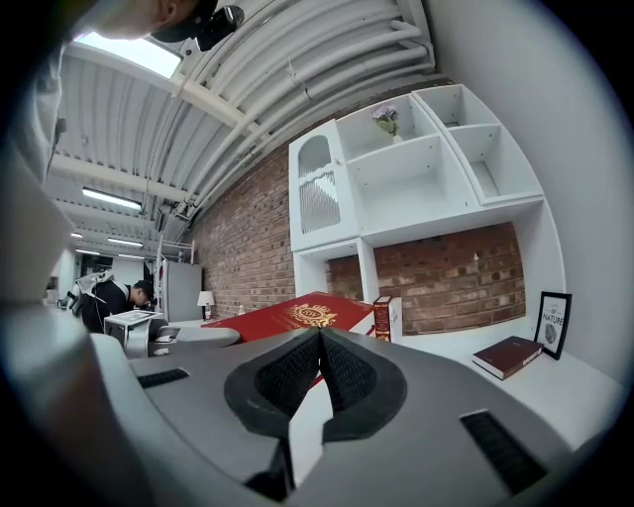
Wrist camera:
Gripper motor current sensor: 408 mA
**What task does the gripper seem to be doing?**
Arranging books on a desk

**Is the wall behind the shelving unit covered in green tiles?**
No, the wall behind it is brick.

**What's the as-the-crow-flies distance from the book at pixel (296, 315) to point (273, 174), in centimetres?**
143.2

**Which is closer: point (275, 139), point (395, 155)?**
point (395, 155)

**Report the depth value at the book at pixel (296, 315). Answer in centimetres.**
24.7

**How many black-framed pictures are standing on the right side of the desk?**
One

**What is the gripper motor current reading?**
408 mA

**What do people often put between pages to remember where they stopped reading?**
A bookmark

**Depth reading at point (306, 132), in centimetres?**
117.8

